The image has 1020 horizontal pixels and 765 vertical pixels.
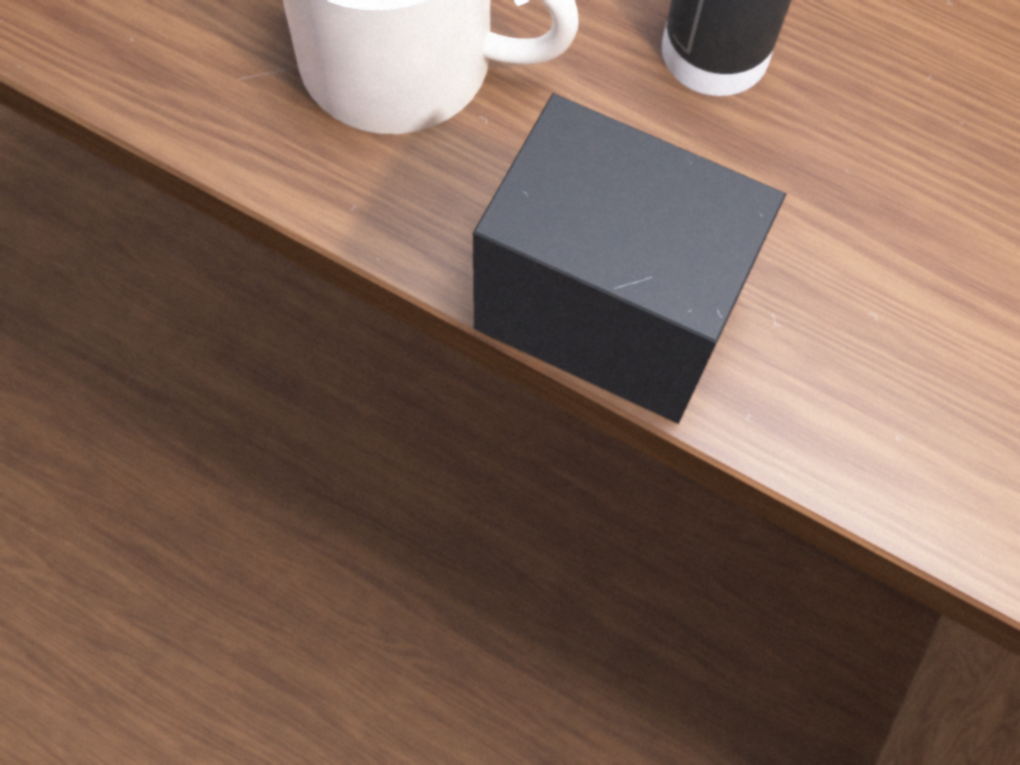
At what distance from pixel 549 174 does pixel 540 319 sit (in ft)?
0.181

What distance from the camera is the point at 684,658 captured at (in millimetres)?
1127

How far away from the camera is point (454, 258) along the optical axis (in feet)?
1.619

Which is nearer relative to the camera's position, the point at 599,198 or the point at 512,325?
the point at 599,198

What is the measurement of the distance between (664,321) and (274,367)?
2.855 ft

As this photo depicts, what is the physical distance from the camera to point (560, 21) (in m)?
0.472

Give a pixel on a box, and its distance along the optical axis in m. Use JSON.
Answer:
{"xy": [617, 255], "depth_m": 0.404}

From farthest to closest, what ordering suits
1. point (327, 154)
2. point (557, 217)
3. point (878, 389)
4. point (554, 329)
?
point (327, 154), point (878, 389), point (554, 329), point (557, 217)

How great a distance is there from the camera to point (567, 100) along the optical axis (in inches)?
16.73

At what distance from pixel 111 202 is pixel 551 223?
38.69 inches

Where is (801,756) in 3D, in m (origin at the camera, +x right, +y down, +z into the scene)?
(0.260, 0.334, 1.099)

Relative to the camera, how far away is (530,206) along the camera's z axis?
41.0cm

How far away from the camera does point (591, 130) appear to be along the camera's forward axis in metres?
0.421

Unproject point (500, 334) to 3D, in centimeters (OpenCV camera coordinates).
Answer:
(-0.4, -1.9, 47.3)

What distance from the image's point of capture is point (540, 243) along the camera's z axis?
40.5 cm

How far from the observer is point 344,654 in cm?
112.2

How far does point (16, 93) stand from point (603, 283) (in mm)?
284

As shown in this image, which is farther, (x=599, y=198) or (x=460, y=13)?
(x=460, y=13)
